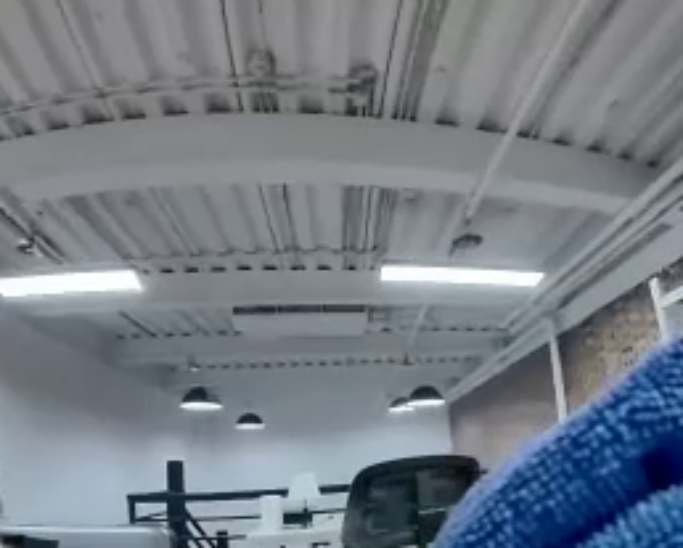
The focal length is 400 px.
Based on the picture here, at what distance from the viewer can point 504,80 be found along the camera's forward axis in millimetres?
1917

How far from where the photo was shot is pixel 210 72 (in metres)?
2.030

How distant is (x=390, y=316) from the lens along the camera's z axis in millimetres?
4301

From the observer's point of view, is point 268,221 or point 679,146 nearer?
point 679,146

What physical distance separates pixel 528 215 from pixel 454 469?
2.537m

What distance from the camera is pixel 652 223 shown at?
7.197ft

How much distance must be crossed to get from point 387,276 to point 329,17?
1.531m

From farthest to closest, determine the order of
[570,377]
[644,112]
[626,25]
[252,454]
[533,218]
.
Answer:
[252,454] → [570,377] → [533,218] → [644,112] → [626,25]

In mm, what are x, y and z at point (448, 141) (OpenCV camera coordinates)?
(549, -743, 2177)

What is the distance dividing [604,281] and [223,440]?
434.9cm

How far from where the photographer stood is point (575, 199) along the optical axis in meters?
2.187

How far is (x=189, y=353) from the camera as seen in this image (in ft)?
15.870

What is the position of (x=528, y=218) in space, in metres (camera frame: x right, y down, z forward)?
(1.366, -0.470, 2.843)

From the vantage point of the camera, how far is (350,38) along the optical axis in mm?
1831

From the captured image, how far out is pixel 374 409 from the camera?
14.477ft

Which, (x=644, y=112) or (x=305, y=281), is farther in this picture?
(x=305, y=281)

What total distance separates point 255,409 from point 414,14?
4057 millimetres

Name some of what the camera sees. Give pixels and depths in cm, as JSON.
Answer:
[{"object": "cloth", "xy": [634, 530], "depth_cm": 3.8}]
